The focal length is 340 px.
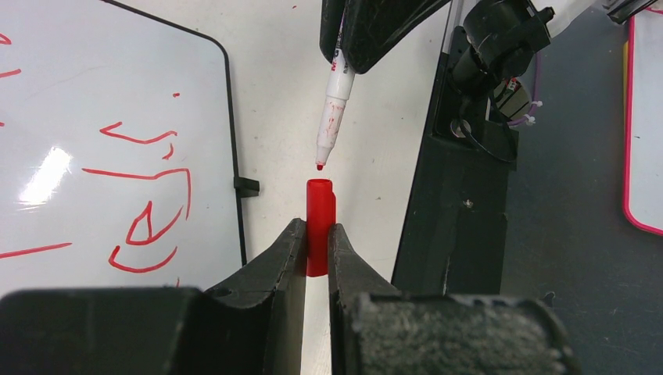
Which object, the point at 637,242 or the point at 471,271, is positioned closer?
the point at 471,271

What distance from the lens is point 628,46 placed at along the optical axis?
1.881ft

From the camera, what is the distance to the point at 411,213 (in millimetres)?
425

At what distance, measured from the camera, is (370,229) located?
411 mm

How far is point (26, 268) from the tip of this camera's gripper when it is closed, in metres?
0.232

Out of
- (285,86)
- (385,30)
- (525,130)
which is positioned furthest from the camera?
(525,130)

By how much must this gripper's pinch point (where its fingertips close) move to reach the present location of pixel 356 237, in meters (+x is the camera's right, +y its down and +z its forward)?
(0.038, 0.038, 0.256)

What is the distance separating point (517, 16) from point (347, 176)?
25.3cm

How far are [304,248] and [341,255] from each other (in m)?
0.033

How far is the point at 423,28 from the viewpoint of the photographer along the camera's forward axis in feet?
1.701

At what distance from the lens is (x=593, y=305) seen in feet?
1.387

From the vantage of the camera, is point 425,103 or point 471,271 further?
point 425,103

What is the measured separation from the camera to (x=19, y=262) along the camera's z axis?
9.31 inches

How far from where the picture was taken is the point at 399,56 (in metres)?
0.494

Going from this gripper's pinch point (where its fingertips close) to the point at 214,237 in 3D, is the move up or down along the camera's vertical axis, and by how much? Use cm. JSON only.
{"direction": "down", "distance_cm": 2.9}

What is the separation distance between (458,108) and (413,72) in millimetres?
84

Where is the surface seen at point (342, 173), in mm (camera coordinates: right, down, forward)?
(16, -24, 427)

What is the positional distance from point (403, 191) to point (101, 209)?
32.5 cm

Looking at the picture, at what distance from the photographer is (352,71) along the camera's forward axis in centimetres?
13.2

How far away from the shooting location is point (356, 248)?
40.1cm

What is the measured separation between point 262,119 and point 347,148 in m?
0.115

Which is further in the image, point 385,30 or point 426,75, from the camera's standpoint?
point 426,75

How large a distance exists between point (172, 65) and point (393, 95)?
0.928 ft

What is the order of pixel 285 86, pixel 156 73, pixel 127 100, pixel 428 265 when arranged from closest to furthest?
pixel 127 100 → pixel 156 73 → pixel 428 265 → pixel 285 86

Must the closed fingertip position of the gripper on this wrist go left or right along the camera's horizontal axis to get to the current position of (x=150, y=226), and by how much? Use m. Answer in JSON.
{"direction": "left", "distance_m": 0.155}

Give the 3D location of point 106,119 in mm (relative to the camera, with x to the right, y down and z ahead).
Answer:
(-204, -67, 307)

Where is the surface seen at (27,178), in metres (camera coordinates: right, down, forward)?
(-0.231, -0.010, 0.255)
